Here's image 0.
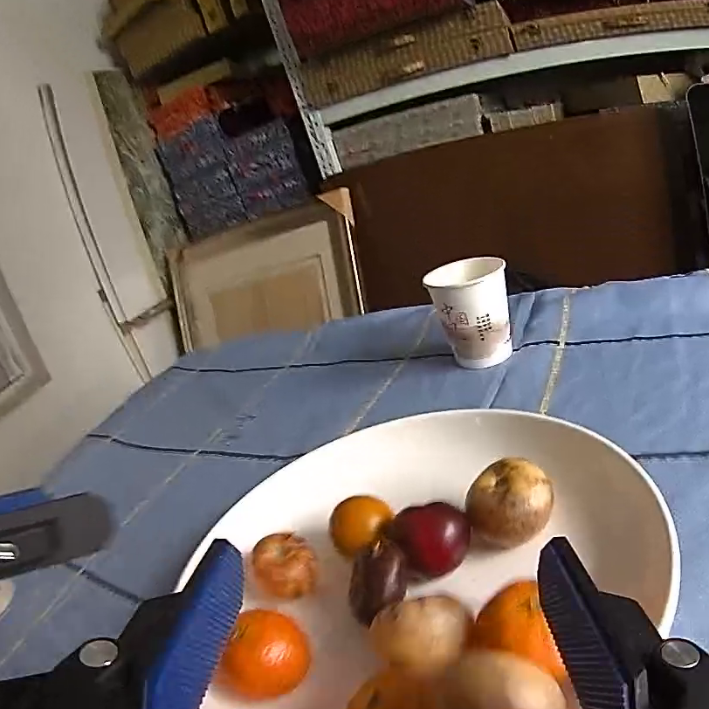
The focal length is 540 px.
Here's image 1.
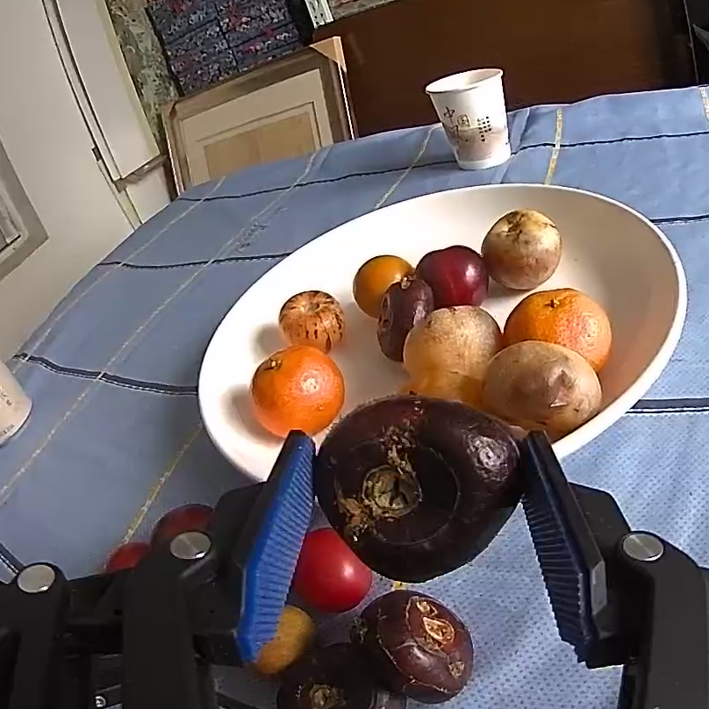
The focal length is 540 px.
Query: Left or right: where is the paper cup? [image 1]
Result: Right.
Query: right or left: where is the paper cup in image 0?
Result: Right.
